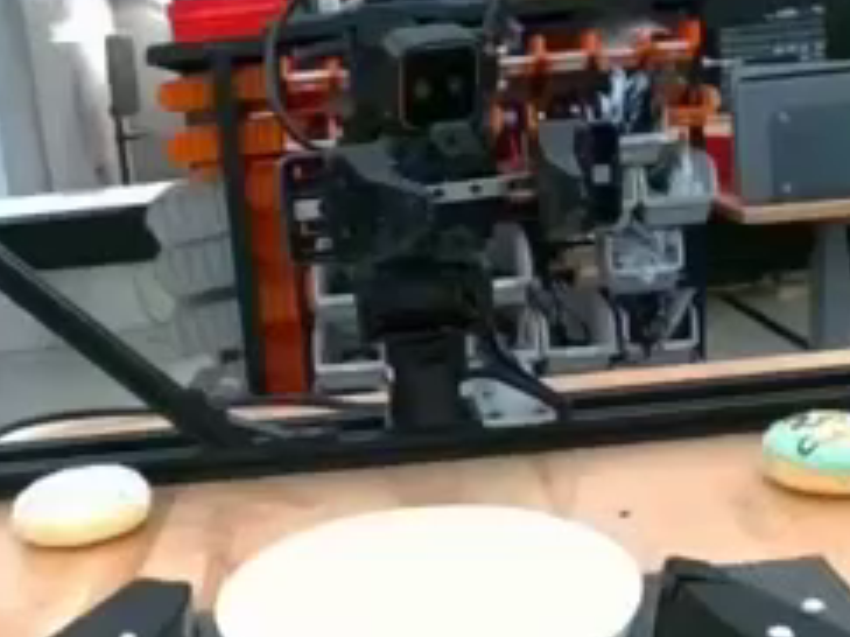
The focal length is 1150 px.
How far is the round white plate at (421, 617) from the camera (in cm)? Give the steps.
True span: about 18.1 cm
Edges: (218, 617), (631, 617)
Apparent span = 631 - 218 = 413 px
Distance = focal length * true span / apparent span = 1150 * 18.1 / 413 = 50.4 cm
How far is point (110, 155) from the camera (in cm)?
456.5
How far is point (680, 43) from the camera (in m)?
2.400
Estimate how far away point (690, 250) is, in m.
2.395
